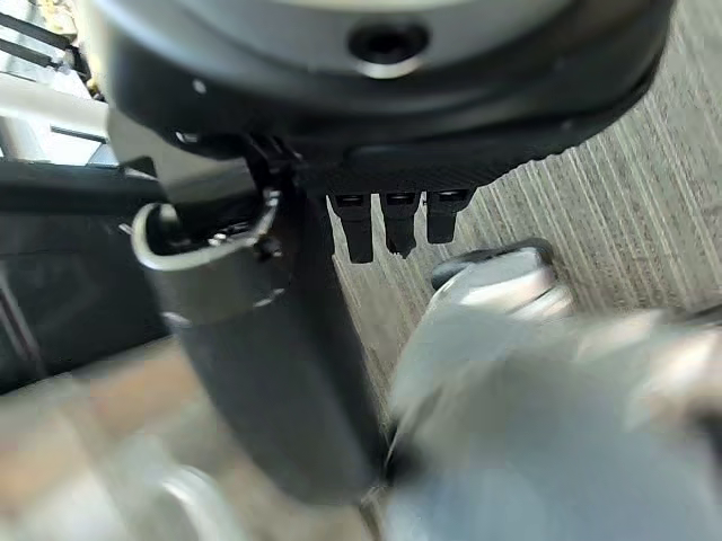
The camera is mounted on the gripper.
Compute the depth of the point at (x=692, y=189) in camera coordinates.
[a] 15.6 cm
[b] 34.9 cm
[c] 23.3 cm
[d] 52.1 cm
d
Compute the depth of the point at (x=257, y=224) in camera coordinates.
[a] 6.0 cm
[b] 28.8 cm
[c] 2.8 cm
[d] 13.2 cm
a
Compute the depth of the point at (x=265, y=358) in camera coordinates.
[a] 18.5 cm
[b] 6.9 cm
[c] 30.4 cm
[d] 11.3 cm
b
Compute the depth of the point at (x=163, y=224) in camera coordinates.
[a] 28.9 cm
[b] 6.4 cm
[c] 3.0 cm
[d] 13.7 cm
b
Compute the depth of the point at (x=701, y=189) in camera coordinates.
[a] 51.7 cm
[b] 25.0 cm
a
